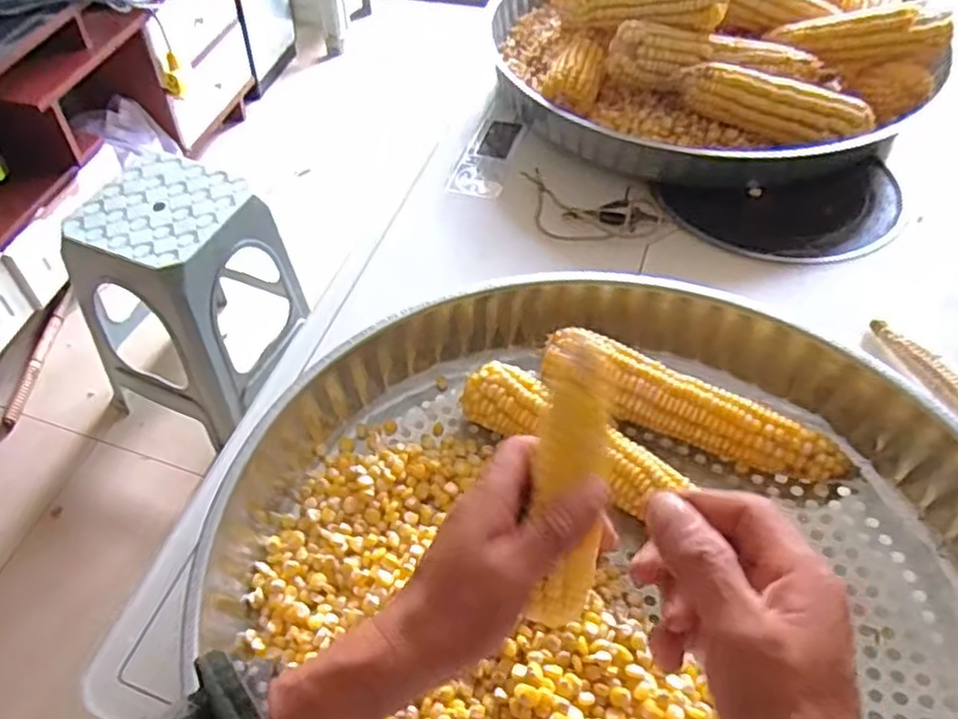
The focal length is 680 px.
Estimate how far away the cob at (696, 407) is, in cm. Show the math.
Edges: (544, 347), (844, 478)
True size ≈ 23.9 cm
Size in pixels = √((844 - 544)² + (478 - 347)²) = 327 px
Depth = focal length × true size / size in pixels = 680 × 23.9 / 327 = 49.7 cm
